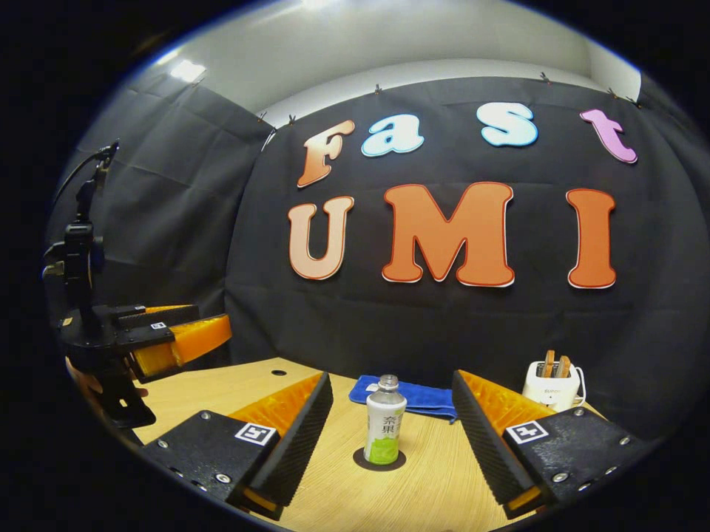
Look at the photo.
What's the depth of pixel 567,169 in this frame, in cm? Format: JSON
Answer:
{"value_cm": 39.2}
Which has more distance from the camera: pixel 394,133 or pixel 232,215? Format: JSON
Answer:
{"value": "pixel 232,215"}
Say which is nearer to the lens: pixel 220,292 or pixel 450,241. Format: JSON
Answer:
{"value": "pixel 450,241"}
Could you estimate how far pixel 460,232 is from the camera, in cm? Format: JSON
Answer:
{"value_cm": 53.9}
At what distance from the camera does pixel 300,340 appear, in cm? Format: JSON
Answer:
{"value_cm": 77.2}
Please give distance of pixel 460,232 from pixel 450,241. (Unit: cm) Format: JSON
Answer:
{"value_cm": 3.7}
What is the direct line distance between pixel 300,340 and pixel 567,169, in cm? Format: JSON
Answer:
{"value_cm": 102.8}
